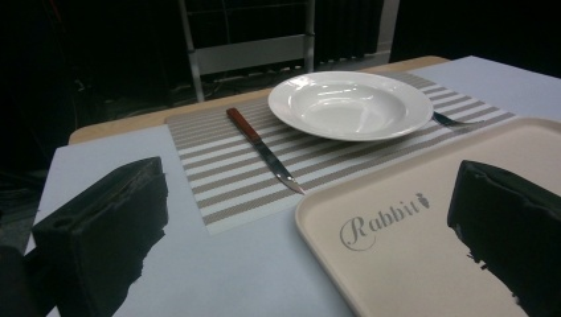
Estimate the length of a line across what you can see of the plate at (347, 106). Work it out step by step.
True size ≈ 20.5 cm
Edges: (270, 106), (431, 106)
Size in pixels = 431 − 270 = 161 px
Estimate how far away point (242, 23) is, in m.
1.88
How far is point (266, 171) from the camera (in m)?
0.32
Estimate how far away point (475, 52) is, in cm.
105.8
